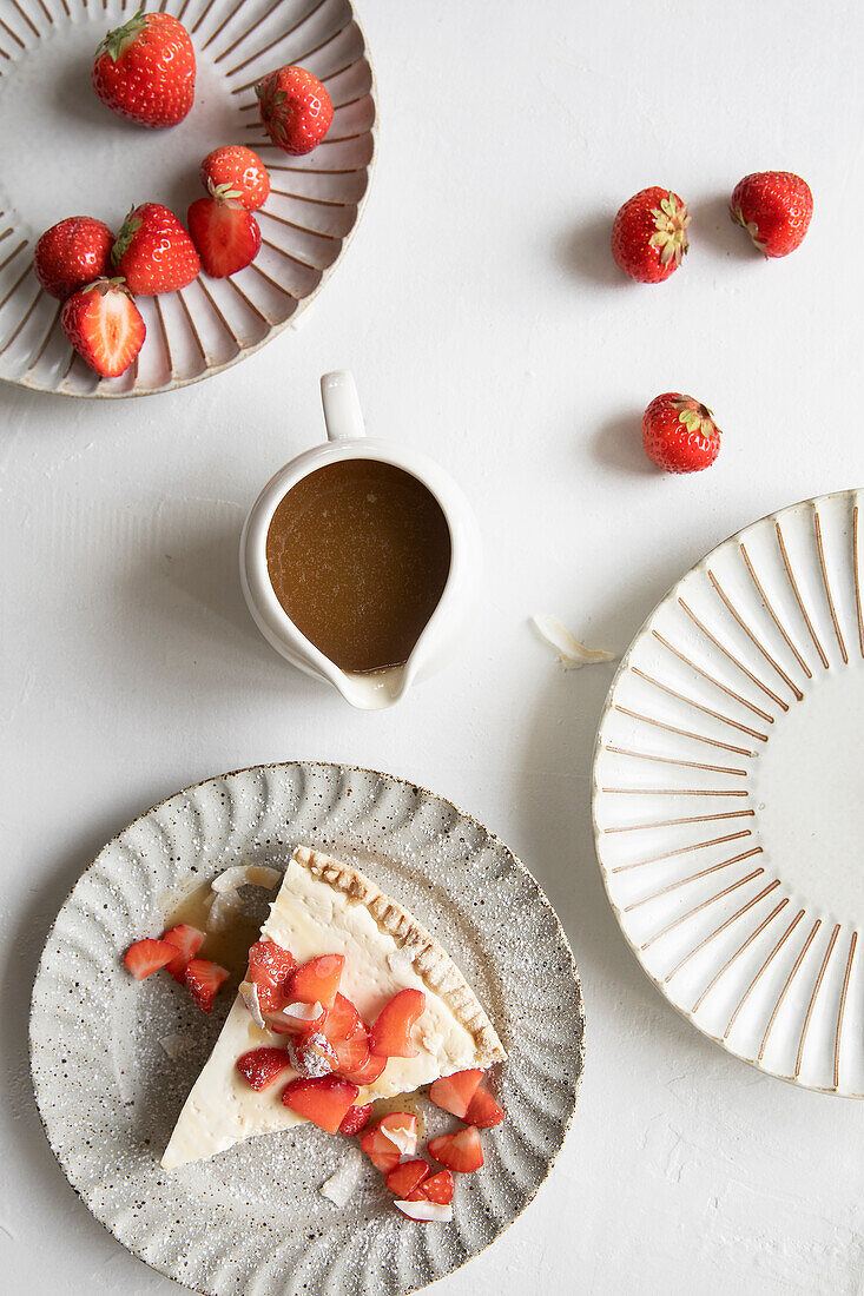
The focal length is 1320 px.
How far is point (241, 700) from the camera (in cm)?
45.1
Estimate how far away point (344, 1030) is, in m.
0.419
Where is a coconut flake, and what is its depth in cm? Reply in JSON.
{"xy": [568, 645], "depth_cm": 44.7}
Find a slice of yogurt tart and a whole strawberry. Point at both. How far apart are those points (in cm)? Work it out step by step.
Slice of yogurt tart: at (337, 1025), depth ~ 41.9 cm
Whole strawberry: at (146, 70), depth ~ 40.7 cm
Gap across the image ~ 30.3 cm
Depth gap = 41.9 - 40.7 = 1.2 cm
Total distance = sqrt(gap across the image**2 + depth gap**2) = sqrt(30.3**2 + 1.2**2) = 30.3 cm
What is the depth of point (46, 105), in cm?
42.7
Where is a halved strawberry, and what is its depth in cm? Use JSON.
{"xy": [223, 235], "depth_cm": 41.7}
